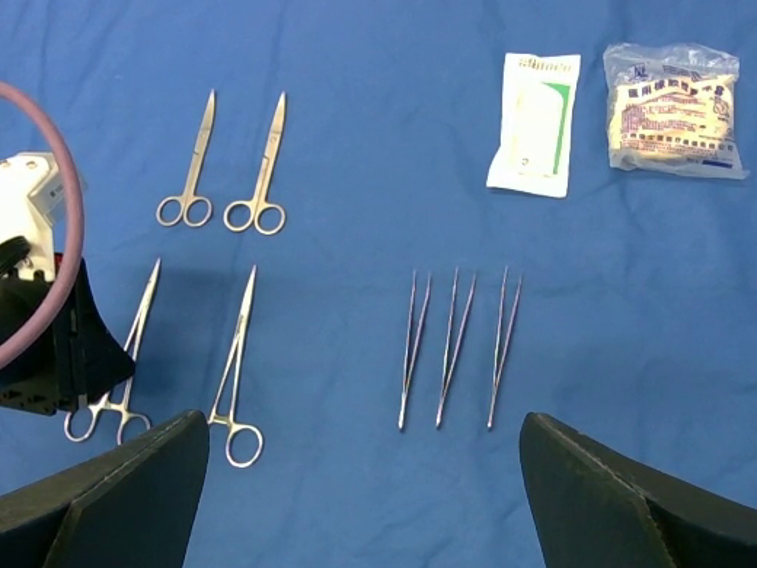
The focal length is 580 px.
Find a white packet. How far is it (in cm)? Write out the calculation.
Position in the image: (539, 83)
Opposite edges: (503, 120), (569, 127)
Size in the image = sqrt((569 - 503)^2 + (127 - 120)^2) = 66 px
Physical size: about 5.2 cm
Depth = focal length * physical size / size in the image = 580 * 5.2 / 66 = 45.7 cm
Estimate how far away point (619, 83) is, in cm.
43.3
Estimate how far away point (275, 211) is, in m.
0.47
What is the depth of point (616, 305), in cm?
40.1
